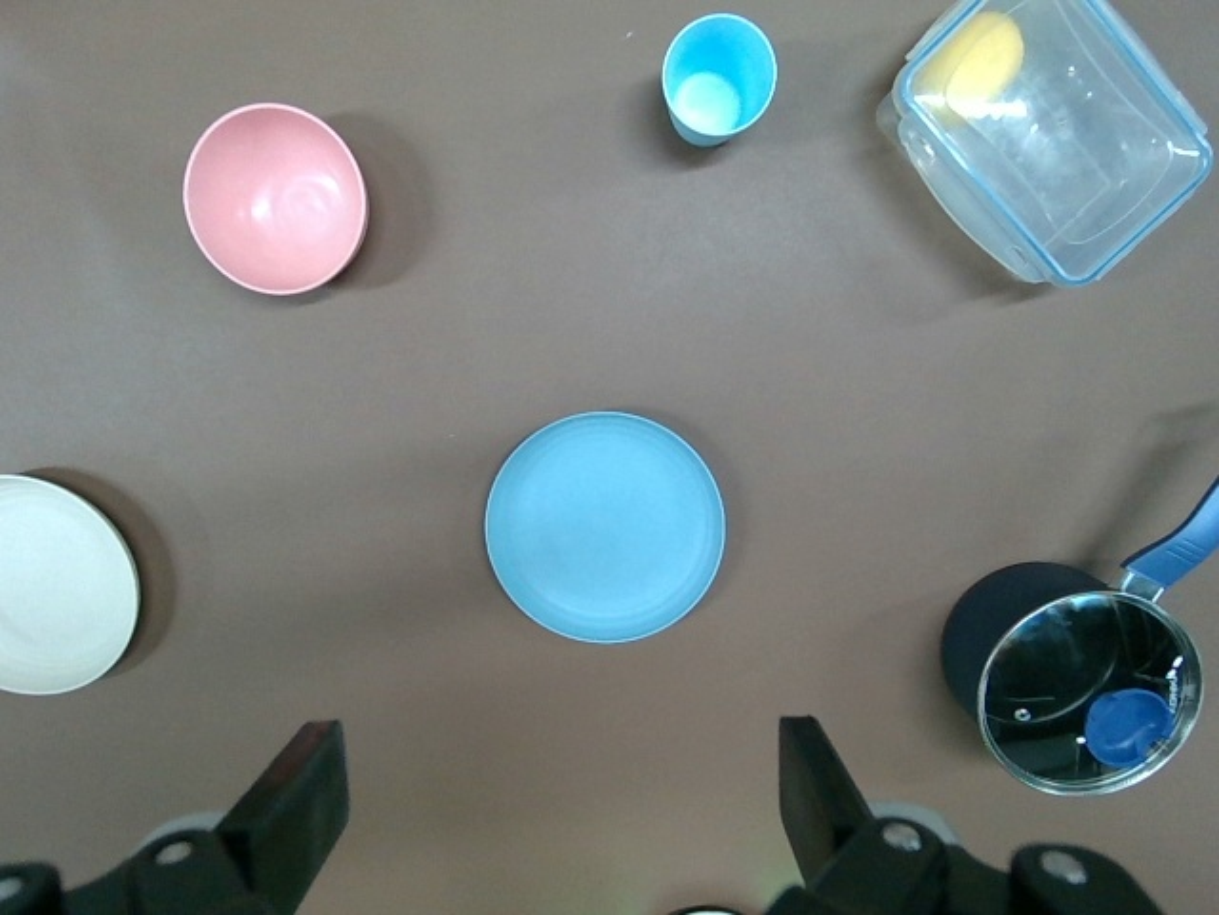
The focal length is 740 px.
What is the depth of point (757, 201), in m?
0.583
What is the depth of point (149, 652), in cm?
67.1
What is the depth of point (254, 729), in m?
0.683
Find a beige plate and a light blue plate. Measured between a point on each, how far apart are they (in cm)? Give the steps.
Beige plate: pixel (58, 584), depth ≈ 63.8 cm
Light blue plate: pixel (602, 527), depth ≈ 63.4 cm
Gap across the image ≈ 47.9 cm
Depth gap = 63.8 - 63.4 = 0.4 cm
Distance = √(gap across the image² + depth gap²) = √(47.9² + 0.4²) = 47.9 cm
